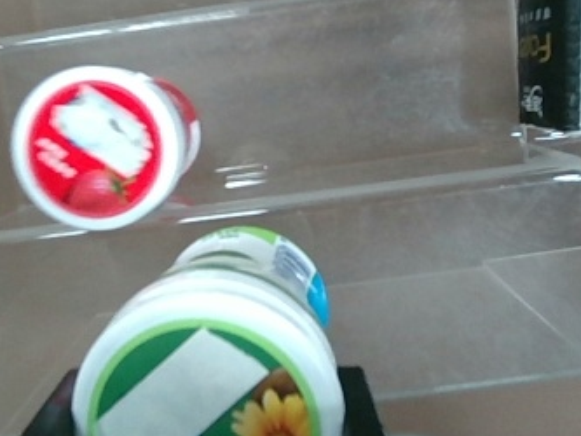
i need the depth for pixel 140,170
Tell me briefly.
8.6 inches from the camera.
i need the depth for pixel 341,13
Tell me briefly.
11.6 inches from the camera.
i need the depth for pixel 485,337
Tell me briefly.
10.1 inches from the camera.
